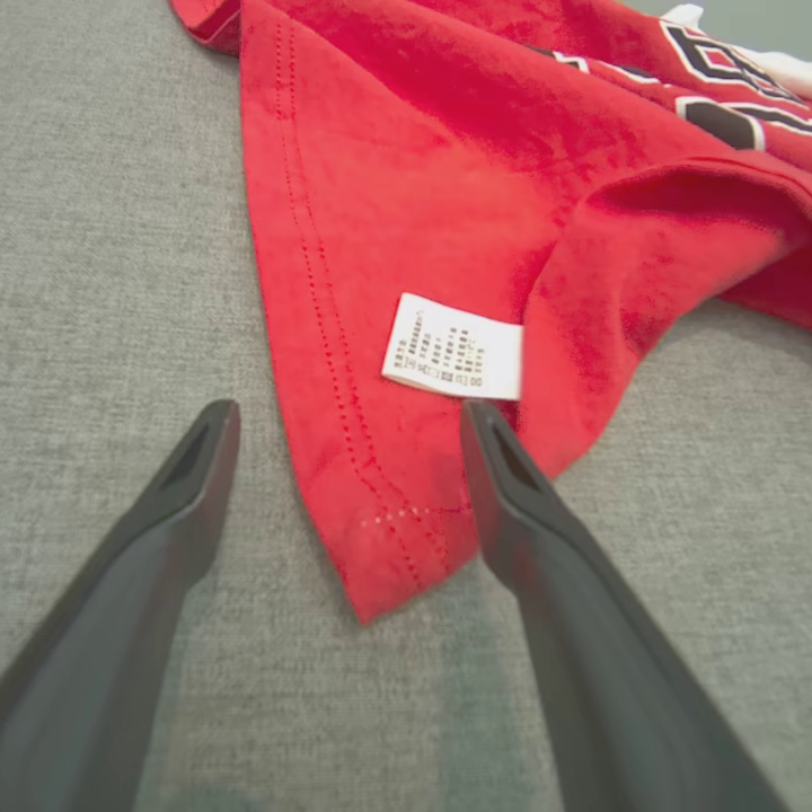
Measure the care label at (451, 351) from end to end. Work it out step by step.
True span: about 3.1 cm
Edges: (392, 334), (520, 371)
Span in pixels = sqrt((520 - 392)^2 + (371 - 334)^2) = 133 px
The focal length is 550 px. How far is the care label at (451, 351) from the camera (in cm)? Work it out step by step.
Distance = focal length * true span / span in pixels = 550 * 3.1 / 133 = 12.8 cm
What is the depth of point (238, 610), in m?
0.095
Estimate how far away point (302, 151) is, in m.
0.163
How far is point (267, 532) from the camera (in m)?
0.103
